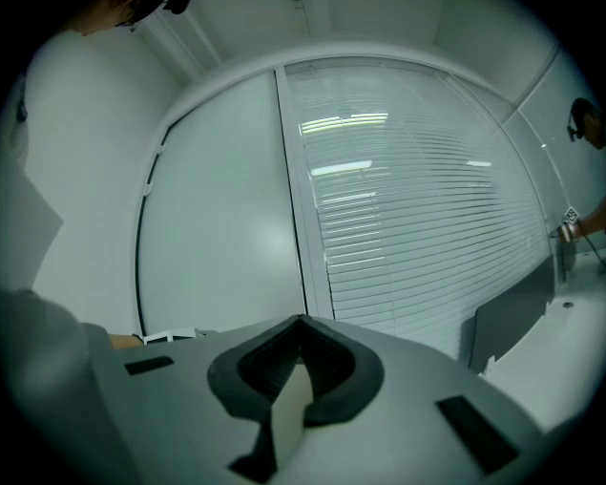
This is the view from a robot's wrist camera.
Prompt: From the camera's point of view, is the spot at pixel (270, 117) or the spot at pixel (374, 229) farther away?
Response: The spot at pixel (270, 117), by depth.

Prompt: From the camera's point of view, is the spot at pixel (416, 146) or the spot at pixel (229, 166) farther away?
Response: The spot at pixel (229, 166), by depth.

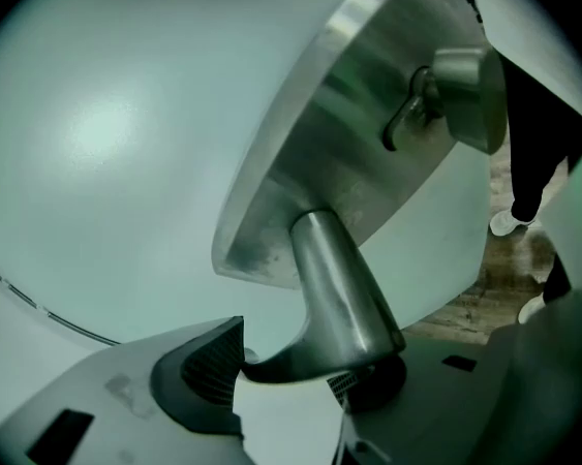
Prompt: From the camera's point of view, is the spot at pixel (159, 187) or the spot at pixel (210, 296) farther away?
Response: The spot at pixel (210, 296), by depth.

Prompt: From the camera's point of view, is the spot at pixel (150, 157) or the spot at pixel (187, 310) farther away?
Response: The spot at pixel (187, 310), by depth.

